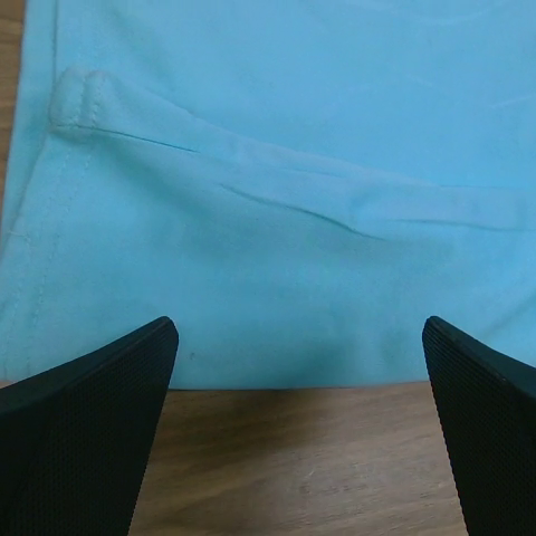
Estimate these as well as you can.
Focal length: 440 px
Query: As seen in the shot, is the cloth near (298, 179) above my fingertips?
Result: yes
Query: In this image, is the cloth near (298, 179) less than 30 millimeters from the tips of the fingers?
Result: no
